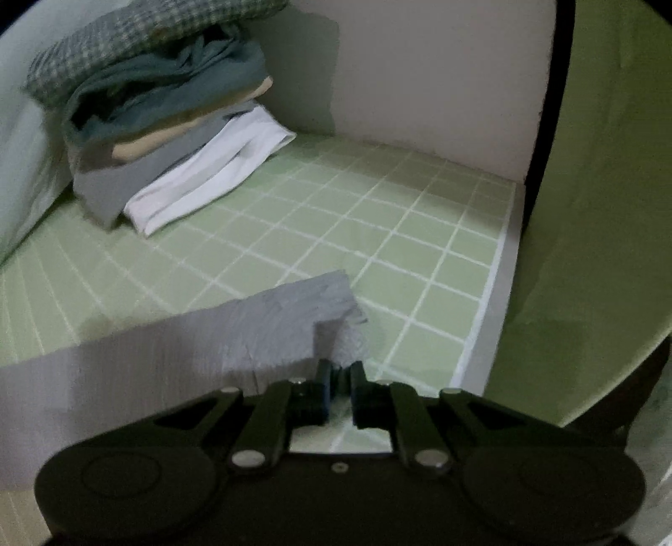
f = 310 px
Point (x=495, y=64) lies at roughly 9.5 in from the camera.
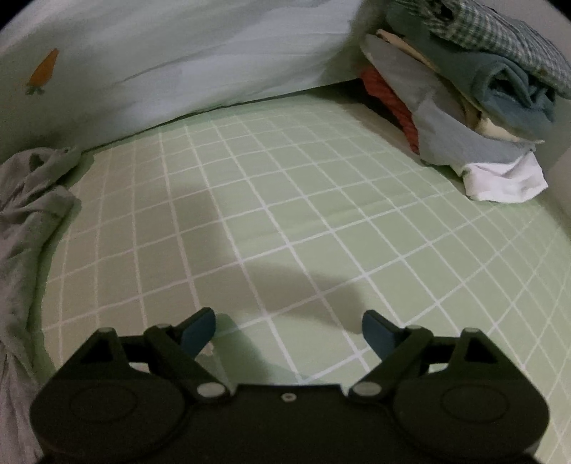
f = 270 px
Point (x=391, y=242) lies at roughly 7.9 in from the camera.
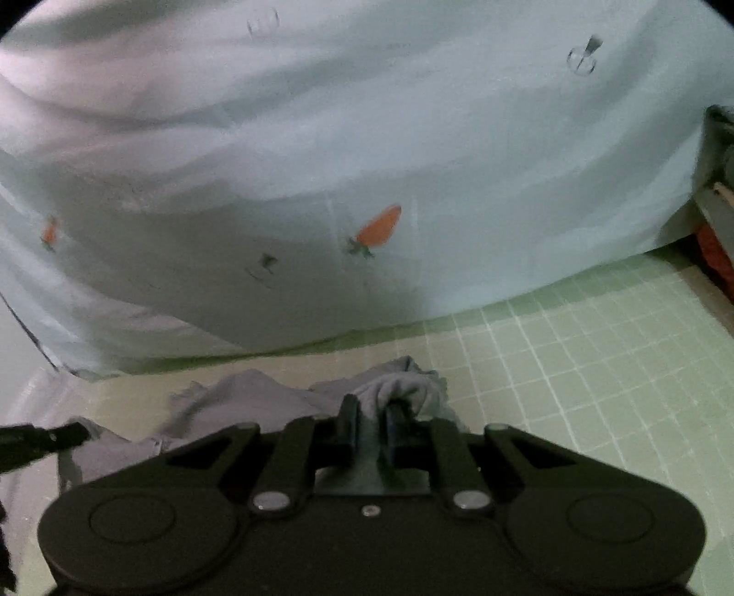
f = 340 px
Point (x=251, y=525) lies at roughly 1.9 in from the camera.
